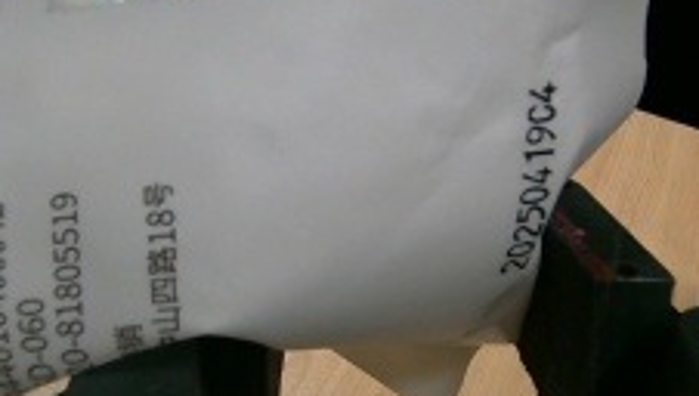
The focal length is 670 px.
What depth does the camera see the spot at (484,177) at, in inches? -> Approx. 2.5 inches.
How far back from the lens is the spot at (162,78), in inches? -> Approx. 2.2 inches.
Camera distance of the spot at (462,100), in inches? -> Approx. 2.4 inches.
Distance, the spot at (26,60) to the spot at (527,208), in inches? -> Approx. 1.9 inches.
